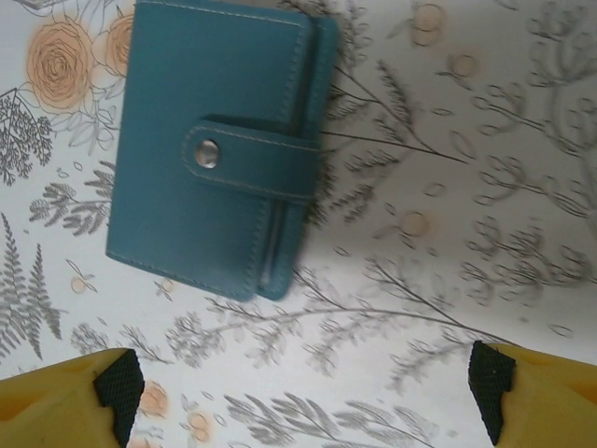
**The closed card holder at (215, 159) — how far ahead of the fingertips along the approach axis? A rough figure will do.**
6 centimetres

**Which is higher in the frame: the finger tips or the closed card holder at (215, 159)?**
the closed card holder at (215, 159)

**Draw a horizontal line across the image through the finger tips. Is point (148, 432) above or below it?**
below

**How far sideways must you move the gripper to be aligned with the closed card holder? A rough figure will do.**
3 centimetres left

